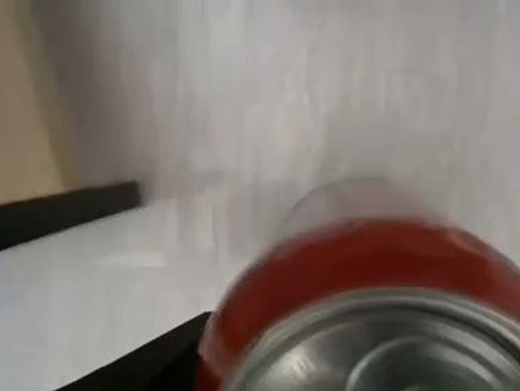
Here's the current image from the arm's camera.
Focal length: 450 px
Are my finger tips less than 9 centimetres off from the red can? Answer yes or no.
Yes
